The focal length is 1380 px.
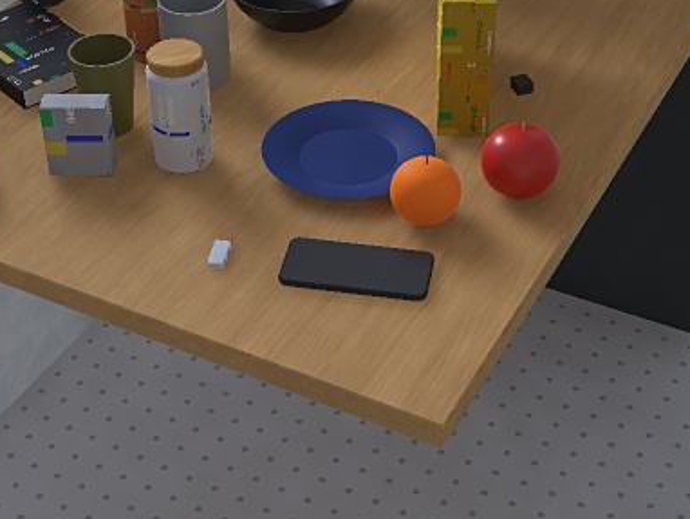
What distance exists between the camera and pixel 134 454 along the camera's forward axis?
2473 mm

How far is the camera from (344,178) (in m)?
1.502

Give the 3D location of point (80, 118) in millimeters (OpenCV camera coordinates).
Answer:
(-284, -151, 1466)

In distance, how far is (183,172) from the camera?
1.508 metres

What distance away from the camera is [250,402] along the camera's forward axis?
2574 millimetres

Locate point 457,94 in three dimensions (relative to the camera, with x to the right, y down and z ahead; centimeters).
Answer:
(12.6, -18.4, 153.5)

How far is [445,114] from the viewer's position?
155.3 centimetres

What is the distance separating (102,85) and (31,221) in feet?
0.585

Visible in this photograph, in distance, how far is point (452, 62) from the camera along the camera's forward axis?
1.509 meters

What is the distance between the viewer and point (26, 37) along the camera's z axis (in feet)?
5.582

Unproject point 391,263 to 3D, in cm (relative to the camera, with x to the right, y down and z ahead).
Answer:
(4.6, 0.4, 138.1)

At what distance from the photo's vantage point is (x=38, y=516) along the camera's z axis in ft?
7.752

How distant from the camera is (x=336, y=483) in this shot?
2.420 metres
